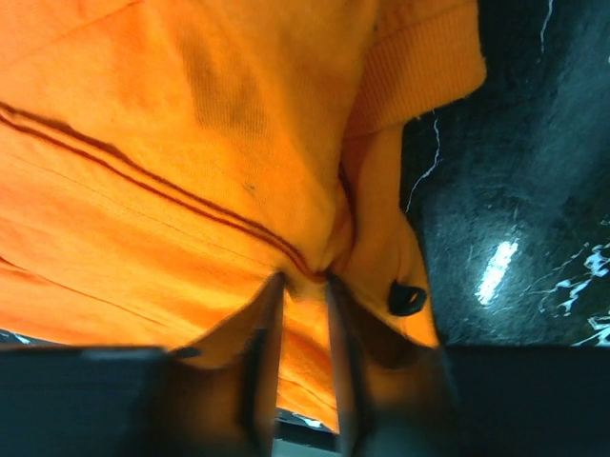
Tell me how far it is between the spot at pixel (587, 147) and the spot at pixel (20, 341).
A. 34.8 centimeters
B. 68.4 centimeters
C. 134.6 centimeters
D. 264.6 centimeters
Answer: A
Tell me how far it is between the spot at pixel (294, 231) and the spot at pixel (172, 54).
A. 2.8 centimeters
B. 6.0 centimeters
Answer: B
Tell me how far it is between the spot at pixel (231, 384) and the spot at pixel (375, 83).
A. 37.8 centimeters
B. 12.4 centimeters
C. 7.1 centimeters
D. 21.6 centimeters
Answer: C
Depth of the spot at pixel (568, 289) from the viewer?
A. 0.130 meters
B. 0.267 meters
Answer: A
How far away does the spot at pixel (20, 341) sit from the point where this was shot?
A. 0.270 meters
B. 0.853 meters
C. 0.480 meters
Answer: A
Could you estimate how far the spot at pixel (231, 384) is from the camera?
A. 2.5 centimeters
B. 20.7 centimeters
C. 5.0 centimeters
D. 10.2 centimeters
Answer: C
